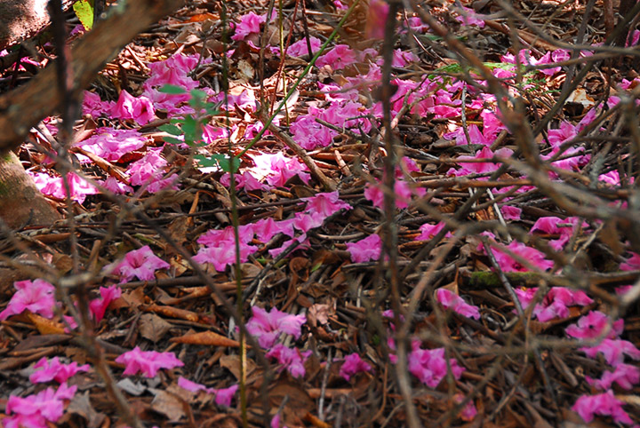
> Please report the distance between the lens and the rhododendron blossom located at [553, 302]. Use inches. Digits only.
31.6
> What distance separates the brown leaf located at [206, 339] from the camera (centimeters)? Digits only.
79.9
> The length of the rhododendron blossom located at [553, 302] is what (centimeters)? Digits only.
6.2
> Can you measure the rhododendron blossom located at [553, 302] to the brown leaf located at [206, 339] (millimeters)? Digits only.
303
